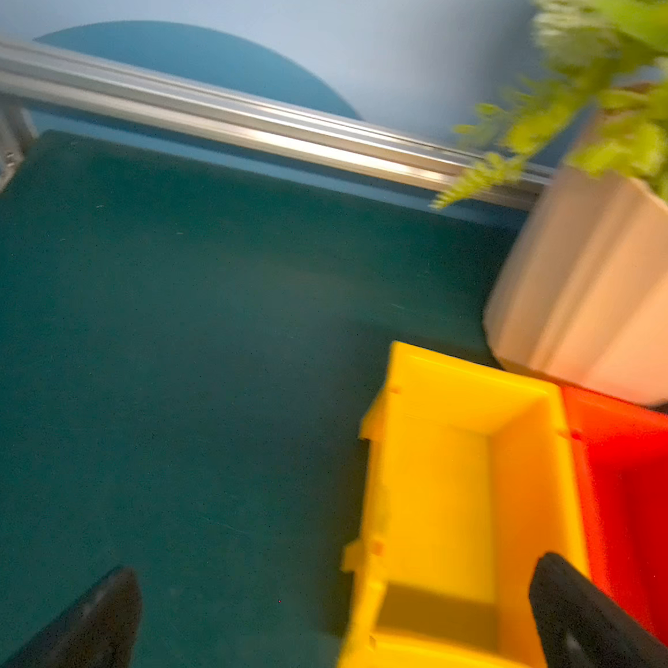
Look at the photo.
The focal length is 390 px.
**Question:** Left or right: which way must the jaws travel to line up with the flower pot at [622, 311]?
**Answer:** right

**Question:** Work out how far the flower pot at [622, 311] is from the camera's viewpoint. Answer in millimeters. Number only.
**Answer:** 238

